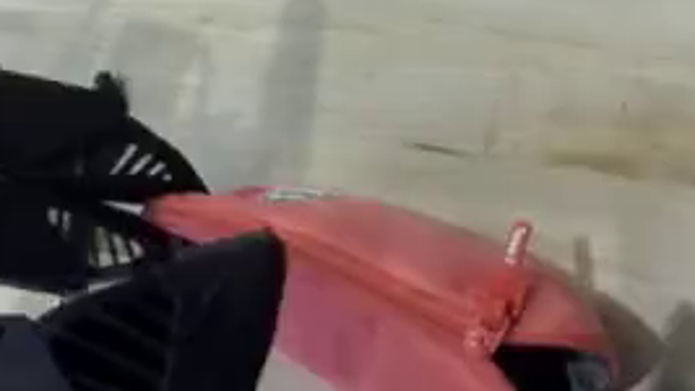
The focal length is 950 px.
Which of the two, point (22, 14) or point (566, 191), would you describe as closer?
point (566, 191)

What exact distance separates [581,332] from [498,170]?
4.86 inches

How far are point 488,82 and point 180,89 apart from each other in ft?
0.643

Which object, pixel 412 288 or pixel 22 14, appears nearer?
pixel 412 288

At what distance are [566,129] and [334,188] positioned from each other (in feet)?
0.427

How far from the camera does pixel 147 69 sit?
0.598m

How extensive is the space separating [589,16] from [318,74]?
15.5 cm

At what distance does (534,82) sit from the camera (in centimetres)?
46.7

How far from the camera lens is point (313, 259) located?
1.343 ft

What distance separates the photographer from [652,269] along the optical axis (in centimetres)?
41.7

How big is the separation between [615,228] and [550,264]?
0.116 ft

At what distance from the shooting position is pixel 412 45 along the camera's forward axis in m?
0.507

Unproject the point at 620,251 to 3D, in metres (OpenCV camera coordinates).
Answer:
(0.125, 0.026, 0.426)

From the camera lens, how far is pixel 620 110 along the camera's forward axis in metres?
0.440

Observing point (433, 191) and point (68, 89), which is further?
point (433, 191)

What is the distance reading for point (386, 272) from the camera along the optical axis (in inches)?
15.60

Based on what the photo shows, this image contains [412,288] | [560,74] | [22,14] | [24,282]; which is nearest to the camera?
[412,288]

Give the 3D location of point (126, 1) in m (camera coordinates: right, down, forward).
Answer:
(-0.135, -0.121, 0.619)

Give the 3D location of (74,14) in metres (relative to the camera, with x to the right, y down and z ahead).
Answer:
(-0.171, -0.116, 0.639)

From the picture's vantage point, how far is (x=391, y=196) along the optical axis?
49.4 cm

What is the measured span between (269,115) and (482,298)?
0.704 feet

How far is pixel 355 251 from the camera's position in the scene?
40.5 centimetres

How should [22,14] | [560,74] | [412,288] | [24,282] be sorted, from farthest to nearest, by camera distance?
[22,14] > [560,74] > [24,282] > [412,288]
